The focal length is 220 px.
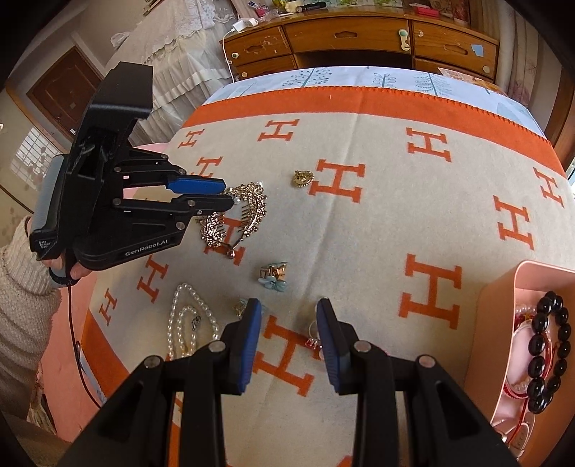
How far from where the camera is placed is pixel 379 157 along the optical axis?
0.182 meters

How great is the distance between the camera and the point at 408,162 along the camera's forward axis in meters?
0.170

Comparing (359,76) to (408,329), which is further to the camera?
(359,76)

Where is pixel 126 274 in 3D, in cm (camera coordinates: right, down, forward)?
(-21.7, 3.6, 23.4)

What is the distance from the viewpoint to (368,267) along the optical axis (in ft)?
0.483

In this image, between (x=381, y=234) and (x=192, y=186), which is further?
(x=192, y=186)

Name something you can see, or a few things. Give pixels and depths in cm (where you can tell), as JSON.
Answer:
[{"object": "pink tray", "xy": [503, 298]}, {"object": "pearl pin", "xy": [312, 341], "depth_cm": 13.8}, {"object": "wooden desk", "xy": [359, 36]}, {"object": "pearl necklace", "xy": [187, 323]}, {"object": "black bead bracelet", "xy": [550, 352]}, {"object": "comb", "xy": [248, 208], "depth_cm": 20.3}]

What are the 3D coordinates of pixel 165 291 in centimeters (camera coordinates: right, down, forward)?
(-12.6, 4.6, 19.7)

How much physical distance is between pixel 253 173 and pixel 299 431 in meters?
0.237

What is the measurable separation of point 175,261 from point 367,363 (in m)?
0.204

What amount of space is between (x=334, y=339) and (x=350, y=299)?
0.203ft

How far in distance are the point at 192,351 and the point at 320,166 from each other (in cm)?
20.4

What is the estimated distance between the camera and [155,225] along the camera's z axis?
133 mm

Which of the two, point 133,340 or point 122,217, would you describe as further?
point 133,340

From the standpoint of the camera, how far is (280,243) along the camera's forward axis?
17.7 cm

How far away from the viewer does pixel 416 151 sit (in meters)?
0.172

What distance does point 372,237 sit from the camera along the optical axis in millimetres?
155

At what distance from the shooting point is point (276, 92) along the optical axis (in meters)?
0.296
